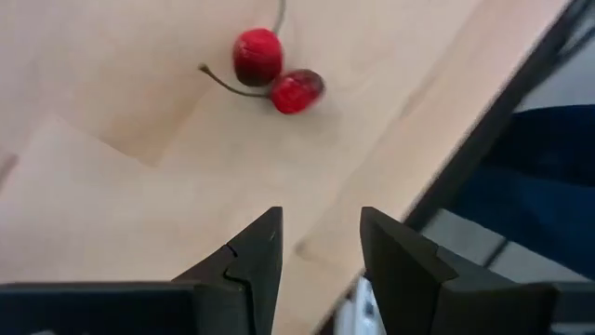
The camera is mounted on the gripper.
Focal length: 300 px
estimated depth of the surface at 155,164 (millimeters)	141
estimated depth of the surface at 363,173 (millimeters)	177
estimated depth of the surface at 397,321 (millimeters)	77
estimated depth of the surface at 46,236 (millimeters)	137
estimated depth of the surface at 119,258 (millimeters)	150
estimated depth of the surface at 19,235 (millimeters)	133
